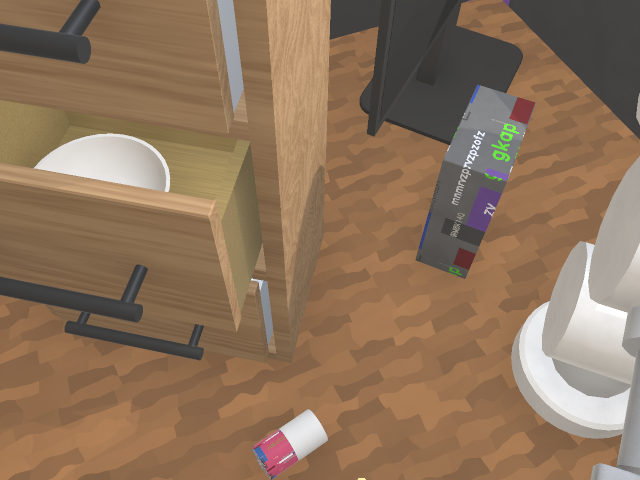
### How far is it from the box located at (473, 179) over to the battery located at (289, 444)?
(A) 58.2 cm
(B) 28.3 cm
(B) 28.3 cm

### I need to know: is the spot at (386, 286) over 100 cm from the camera?
(A) Yes
(B) No
(B) No

### What is the distance between the camera and the box located at (473, 179)?
(A) 53.0 cm
(B) 89.9 cm
(A) 53.0 cm

### Give me the depth of the battery located at (289, 444).
(A) 113.3 cm
(B) 77.1 cm
(C) 52.4 cm
(C) 52.4 cm

